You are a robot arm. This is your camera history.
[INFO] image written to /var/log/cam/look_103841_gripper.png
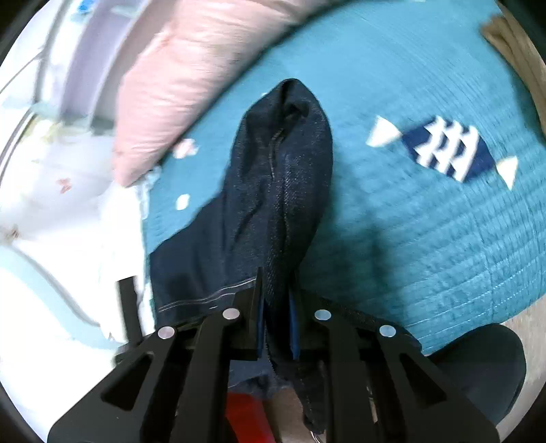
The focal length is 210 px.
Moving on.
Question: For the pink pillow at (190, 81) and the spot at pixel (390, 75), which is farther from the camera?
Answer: The pink pillow at (190, 81).

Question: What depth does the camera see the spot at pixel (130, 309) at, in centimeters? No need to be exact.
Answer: 17 centimeters.

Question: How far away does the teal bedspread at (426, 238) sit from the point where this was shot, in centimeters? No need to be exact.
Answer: 16 centimeters.

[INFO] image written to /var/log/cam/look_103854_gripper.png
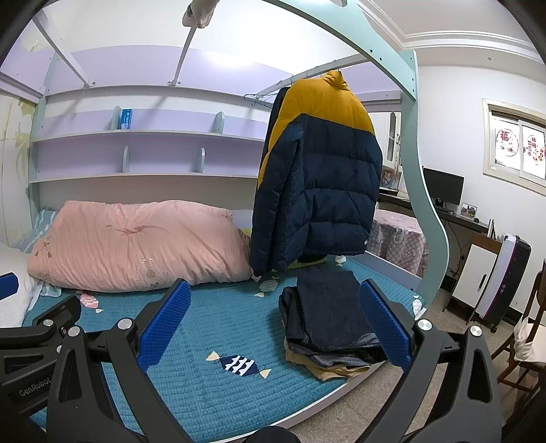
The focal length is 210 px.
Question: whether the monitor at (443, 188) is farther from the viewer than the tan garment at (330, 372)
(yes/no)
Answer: Yes.

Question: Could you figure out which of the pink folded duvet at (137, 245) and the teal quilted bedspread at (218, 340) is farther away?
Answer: The pink folded duvet.

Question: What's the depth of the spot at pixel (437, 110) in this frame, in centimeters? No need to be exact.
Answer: 173 centimeters.

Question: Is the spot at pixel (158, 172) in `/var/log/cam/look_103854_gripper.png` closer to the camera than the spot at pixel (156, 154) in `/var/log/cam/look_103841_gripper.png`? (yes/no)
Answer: No.

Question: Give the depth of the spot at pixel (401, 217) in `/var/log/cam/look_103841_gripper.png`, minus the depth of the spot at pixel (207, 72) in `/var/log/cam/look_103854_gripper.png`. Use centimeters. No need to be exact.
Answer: -88 centimeters.

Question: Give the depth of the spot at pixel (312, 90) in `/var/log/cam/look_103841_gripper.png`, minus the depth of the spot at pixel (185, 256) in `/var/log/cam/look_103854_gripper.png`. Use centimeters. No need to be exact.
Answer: -42 centimeters.

